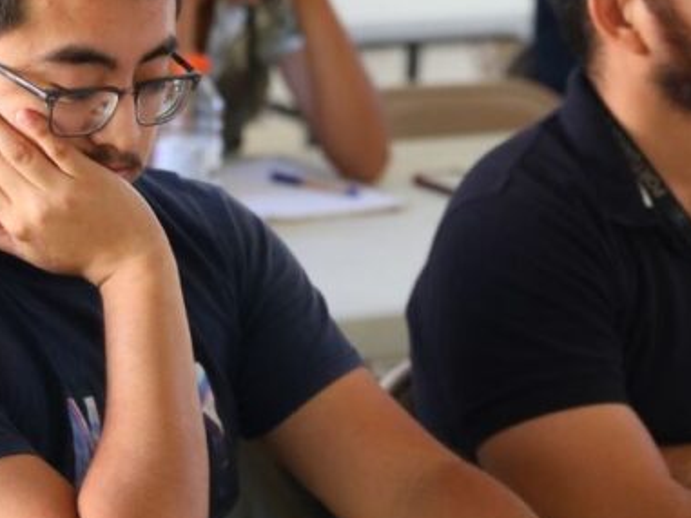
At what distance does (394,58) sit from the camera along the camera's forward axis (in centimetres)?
876

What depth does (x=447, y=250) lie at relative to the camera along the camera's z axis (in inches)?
94.0

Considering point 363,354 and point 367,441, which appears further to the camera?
point 363,354

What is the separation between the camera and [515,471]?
2280 millimetres

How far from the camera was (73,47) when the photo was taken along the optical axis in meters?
1.74

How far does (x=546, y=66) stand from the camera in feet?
14.7

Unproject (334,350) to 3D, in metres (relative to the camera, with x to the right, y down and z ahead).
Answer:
(-0.01, 0.08, 2.01)

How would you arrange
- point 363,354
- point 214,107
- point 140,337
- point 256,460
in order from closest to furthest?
point 140,337, point 256,460, point 363,354, point 214,107

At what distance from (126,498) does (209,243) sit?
0.36 metres

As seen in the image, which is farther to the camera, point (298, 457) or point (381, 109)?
point (381, 109)

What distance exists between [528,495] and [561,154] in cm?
38

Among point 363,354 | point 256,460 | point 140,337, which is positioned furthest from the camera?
point 363,354

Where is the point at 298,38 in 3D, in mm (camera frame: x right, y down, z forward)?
(-66, -310, 3398)

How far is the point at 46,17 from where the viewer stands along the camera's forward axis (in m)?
1.74

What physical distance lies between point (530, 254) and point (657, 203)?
0.57 feet

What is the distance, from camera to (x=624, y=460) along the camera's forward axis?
2.24 metres

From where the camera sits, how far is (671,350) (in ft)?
7.84

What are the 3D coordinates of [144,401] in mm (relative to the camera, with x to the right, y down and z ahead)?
(-141, 99, 1699)

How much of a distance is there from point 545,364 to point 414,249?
0.67 meters

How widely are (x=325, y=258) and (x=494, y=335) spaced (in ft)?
1.91

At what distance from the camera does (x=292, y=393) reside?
77.7 inches

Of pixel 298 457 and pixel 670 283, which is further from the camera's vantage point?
pixel 670 283

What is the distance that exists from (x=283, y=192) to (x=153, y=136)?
1.34 meters
